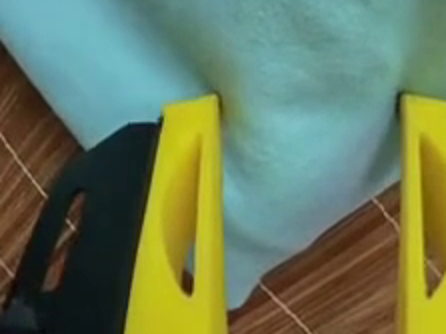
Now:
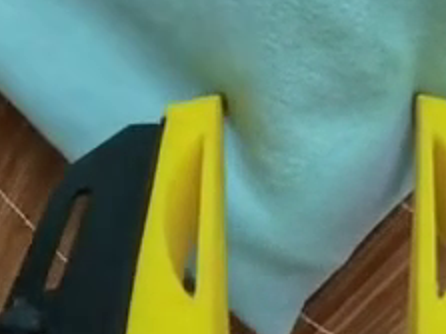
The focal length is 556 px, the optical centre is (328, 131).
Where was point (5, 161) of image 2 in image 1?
out of view
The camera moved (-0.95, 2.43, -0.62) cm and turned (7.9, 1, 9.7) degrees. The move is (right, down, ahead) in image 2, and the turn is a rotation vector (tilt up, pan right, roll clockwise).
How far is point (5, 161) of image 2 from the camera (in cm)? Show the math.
In image 1: out of view, so can't triangulate
Depth: about 25.2 cm
